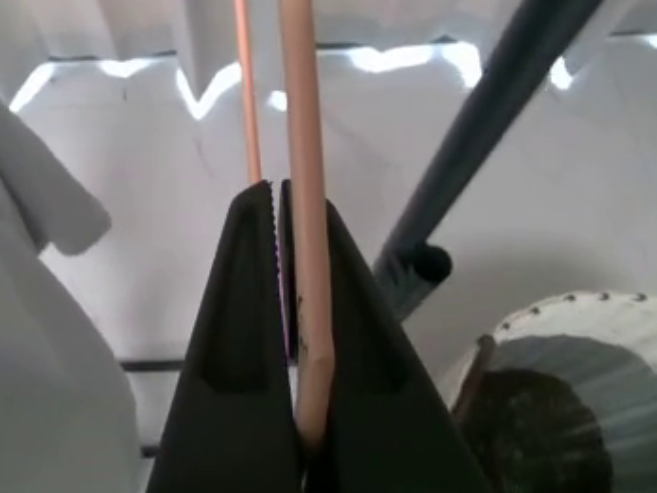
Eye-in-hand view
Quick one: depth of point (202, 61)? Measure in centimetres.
119.5 cm.

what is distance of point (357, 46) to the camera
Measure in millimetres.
1326 mm.

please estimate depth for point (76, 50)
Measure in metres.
1.211 m.

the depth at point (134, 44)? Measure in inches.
47.6 in.

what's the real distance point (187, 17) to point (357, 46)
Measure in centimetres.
40.2 cm.

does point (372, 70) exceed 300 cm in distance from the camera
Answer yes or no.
No.

